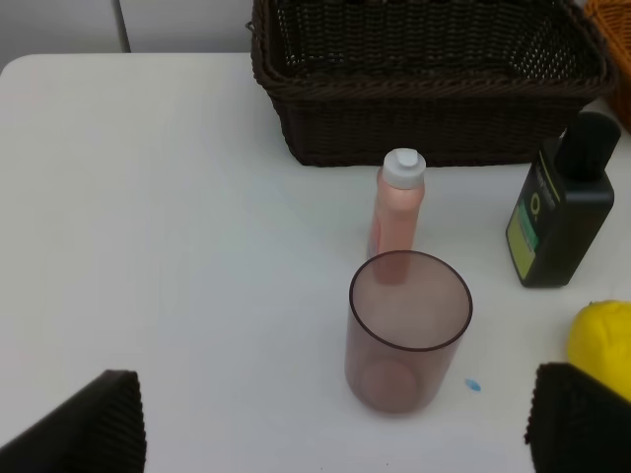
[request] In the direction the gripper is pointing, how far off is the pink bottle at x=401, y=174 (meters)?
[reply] Around 0.272 meters.
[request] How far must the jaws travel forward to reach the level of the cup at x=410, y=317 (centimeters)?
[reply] Around 22.0 centimeters.
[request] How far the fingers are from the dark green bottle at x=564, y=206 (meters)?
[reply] Around 0.318 meters.
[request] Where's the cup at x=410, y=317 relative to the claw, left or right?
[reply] Right.
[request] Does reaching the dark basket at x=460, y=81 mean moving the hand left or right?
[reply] Right.
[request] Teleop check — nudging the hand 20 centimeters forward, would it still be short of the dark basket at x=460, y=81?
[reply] Yes.
